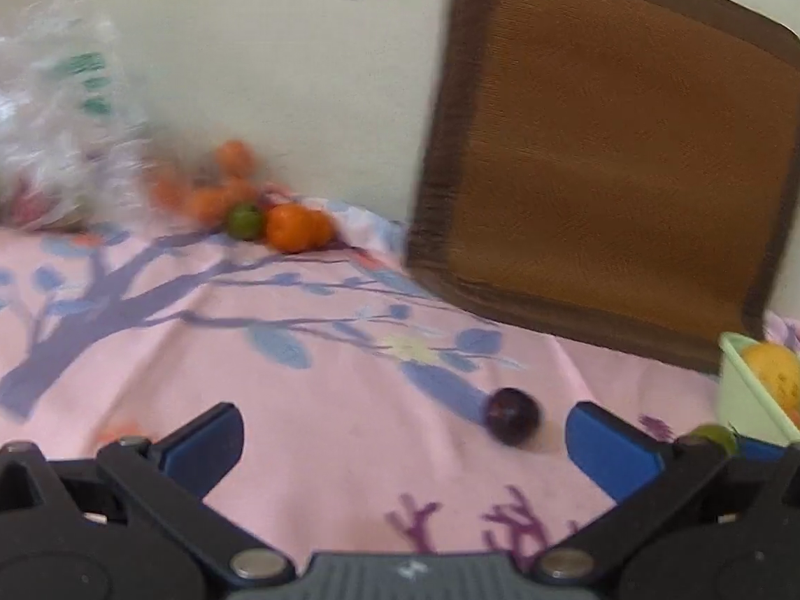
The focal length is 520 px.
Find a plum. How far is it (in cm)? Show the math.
Position in the image: (512, 416)
Endpoints: (507, 445), (517, 388)
Apparent size = sqrt((517 - 507)^2 + (445 - 388)^2) = 58 px
True size: about 2.8 cm
Depth = focal length * true size / apparent size = 520 * 2.8 / 58 = 25.1 cm
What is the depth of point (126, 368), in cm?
20.2
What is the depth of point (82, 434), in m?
0.16
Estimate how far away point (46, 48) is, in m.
0.29
